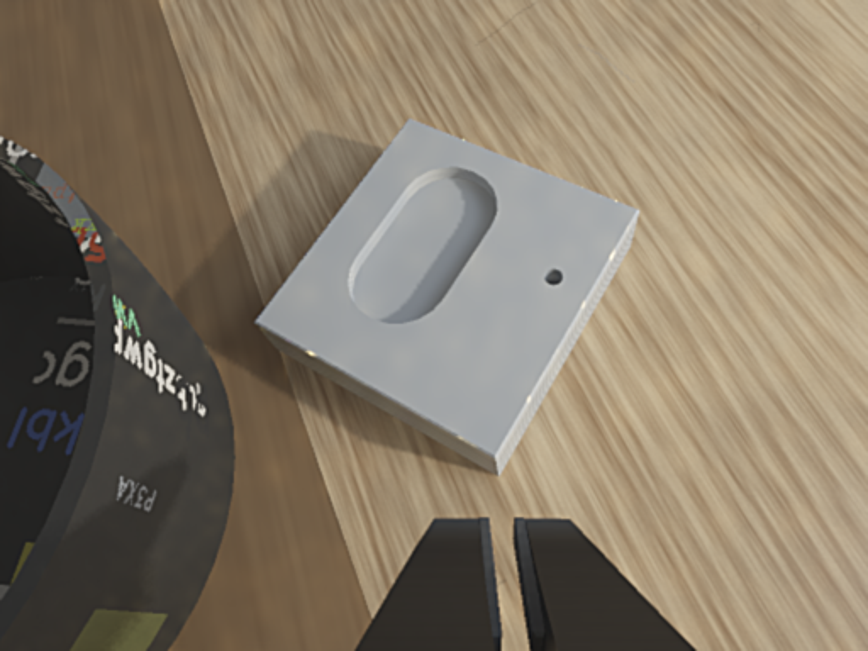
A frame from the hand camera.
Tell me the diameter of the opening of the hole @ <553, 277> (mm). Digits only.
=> 5
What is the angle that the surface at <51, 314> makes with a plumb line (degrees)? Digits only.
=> 90
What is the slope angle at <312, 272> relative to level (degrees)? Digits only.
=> 0
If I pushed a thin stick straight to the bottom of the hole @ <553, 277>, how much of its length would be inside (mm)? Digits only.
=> 6
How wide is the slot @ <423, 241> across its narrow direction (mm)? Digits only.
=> 27
